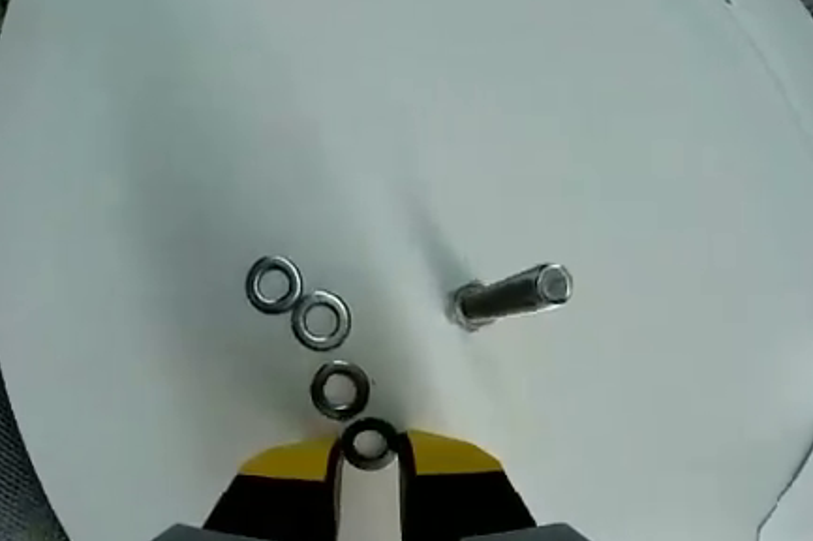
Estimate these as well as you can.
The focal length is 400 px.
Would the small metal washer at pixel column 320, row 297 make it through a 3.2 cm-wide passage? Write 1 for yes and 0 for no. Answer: 1
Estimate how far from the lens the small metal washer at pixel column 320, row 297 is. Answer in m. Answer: 0.133 m
